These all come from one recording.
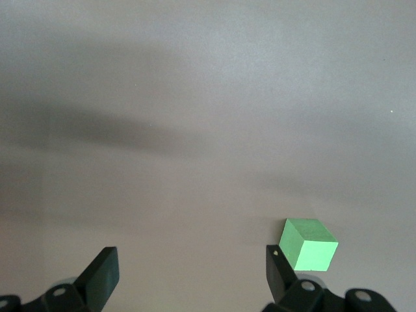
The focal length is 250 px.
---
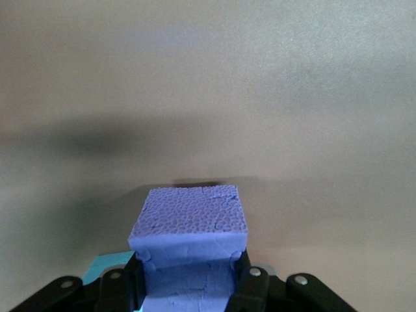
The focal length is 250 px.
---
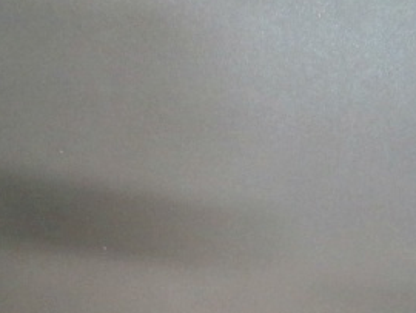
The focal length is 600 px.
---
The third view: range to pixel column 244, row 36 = 0.302 meters.
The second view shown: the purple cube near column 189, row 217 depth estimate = 0.133 meters.
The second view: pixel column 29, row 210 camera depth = 0.211 meters.
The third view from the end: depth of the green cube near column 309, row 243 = 0.380 meters.
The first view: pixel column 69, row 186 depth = 0.357 meters.
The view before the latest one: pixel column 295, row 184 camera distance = 0.198 meters.
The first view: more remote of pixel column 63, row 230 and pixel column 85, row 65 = Pixel column 63, row 230.
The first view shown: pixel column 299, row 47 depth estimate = 0.326 meters.
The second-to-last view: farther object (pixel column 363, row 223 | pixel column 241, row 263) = Pixel column 363, row 223.
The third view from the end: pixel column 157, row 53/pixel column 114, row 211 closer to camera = Pixel column 157, row 53.
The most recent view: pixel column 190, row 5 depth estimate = 0.298 meters.
